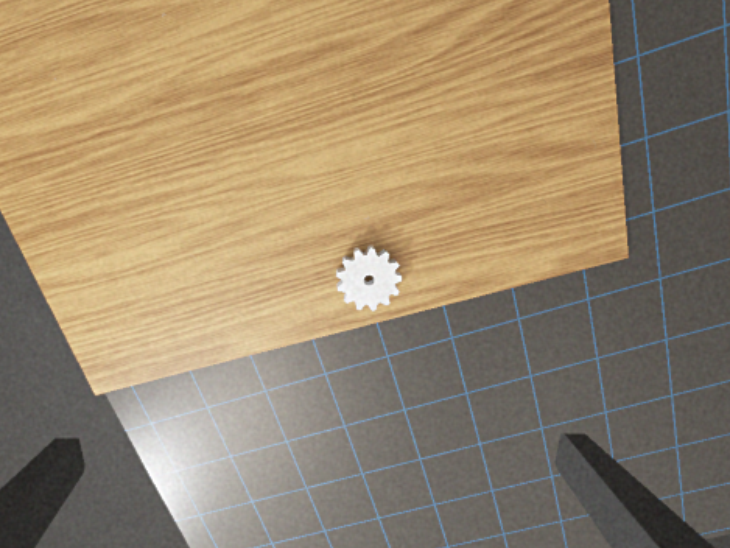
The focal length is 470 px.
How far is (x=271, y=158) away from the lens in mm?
335

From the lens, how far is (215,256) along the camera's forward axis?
0.352m

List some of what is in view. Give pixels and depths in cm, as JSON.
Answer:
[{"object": "gear", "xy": [365, 268], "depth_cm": 35.4}]

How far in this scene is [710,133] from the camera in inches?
14.17

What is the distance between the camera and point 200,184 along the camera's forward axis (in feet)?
1.102

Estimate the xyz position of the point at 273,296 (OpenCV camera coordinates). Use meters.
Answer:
(-0.076, 0.018, 0.366)

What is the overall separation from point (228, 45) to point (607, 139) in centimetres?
27.0

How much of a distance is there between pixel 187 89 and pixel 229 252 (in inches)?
4.64

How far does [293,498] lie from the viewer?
0.428 metres

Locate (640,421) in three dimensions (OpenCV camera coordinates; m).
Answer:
(0.234, 0.128, 0.429)

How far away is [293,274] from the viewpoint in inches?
14.25

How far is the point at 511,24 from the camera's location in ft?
1.066

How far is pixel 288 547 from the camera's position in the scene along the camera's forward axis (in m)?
0.445
